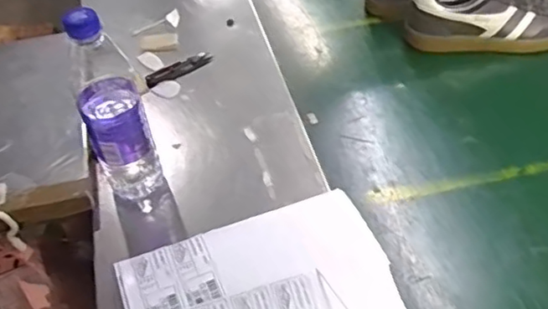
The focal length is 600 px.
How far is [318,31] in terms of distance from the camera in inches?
37.57

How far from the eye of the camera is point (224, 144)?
0.744 m

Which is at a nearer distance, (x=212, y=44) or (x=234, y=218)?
(x=234, y=218)

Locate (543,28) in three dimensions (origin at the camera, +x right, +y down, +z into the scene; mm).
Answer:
(391, -184, 873)

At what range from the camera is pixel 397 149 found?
763 mm

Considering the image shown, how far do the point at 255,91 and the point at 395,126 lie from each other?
0.192m

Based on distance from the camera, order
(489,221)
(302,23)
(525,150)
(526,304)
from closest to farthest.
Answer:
(526,304) → (489,221) → (525,150) → (302,23)

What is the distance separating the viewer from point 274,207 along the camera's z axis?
673 mm

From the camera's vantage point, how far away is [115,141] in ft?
2.038

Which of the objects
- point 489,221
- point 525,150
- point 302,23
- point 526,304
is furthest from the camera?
point 302,23

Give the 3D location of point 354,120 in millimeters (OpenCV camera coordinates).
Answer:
(105, -45, 794)

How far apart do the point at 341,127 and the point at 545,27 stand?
1.162 feet

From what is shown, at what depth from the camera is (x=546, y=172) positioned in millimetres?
729

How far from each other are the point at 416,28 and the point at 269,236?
0.422 metres

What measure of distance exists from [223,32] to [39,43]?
26.3 centimetres

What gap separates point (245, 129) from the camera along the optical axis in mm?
760

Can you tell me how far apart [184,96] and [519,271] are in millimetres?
467

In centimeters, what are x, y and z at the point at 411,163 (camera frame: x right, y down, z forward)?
(17.1, 1.1, 74.6)

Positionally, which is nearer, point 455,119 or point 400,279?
point 400,279

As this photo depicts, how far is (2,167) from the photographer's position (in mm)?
704

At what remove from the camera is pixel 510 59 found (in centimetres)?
89.9

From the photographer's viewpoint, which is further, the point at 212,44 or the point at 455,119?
the point at 212,44

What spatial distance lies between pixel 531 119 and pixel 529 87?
7.6 centimetres
